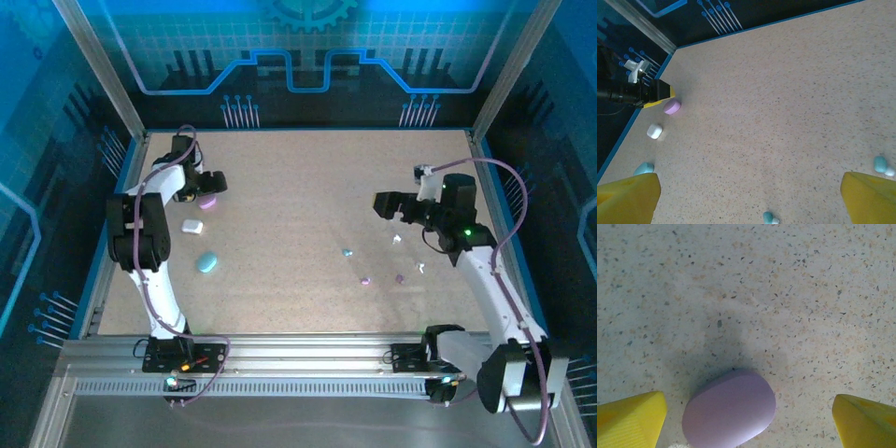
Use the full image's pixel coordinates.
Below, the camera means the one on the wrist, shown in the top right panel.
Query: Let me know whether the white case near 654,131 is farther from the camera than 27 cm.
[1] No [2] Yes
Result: [2] Yes
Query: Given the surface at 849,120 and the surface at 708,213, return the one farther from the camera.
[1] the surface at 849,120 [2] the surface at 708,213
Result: [2] the surface at 708,213
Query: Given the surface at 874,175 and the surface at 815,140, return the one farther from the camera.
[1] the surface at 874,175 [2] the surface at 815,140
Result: [2] the surface at 815,140
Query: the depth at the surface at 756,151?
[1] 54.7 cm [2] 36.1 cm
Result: [2] 36.1 cm
